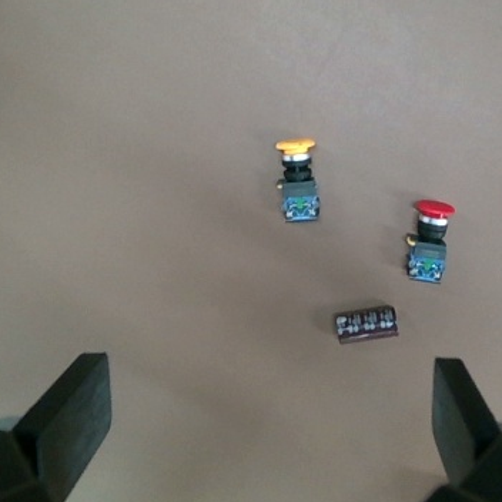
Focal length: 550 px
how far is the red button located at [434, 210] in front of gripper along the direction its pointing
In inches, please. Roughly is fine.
Approx. 15 in.
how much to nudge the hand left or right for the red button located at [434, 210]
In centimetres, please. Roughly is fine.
Right: 13 cm.
